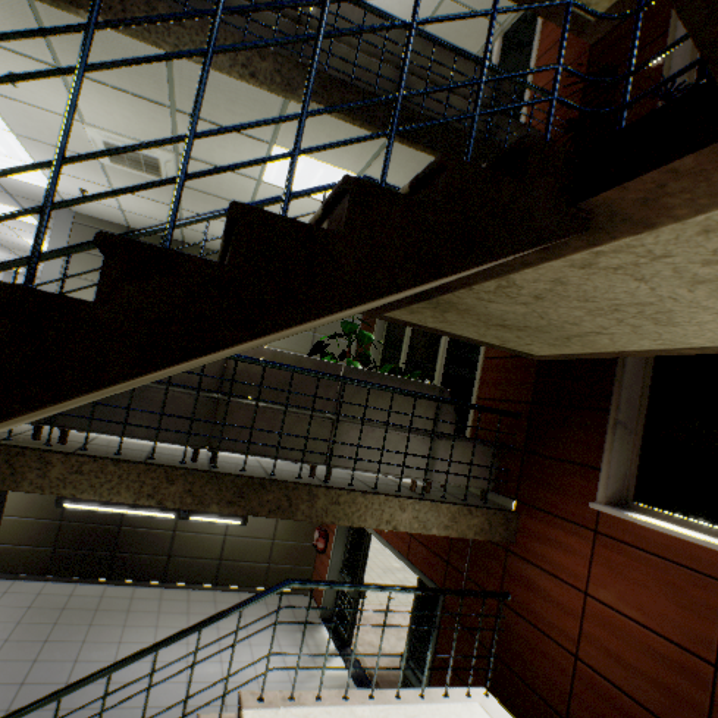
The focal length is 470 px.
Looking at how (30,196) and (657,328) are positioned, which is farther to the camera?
(30,196)

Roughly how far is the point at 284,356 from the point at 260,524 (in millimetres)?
6662

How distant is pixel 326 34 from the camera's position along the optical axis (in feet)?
4.83

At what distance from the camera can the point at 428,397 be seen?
4620 millimetres

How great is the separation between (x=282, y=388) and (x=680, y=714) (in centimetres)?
363

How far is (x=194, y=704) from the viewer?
6.02 m

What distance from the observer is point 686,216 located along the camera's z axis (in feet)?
5.12

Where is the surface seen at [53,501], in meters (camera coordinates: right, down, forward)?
(-5.64, 2.64, 8.53)

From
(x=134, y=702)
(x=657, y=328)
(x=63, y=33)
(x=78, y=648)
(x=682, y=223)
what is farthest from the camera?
(x=78, y=648)

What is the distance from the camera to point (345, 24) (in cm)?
458

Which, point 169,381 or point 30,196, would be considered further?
point 30,196

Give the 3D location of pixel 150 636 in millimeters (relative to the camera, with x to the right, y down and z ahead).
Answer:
(-3342, 4449, 7353)

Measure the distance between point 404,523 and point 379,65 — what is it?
4.32 meters

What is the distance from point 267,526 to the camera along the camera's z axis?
9.81 m

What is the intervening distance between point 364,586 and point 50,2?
16.9 feet

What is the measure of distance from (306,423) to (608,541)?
8.75 feet

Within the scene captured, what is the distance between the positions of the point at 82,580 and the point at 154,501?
695cm

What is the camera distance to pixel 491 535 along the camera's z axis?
4.54 metres

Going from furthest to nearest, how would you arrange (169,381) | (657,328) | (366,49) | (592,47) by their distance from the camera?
1. (592,47)
2. (366,49)
3. (169,381)
4. (657,328)

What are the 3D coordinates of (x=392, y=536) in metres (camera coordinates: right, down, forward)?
(0.50, 2.70, 7.04)

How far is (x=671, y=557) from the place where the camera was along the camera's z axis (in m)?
3.21

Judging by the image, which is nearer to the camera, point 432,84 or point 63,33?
point 63,33

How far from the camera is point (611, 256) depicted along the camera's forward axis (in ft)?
6.49
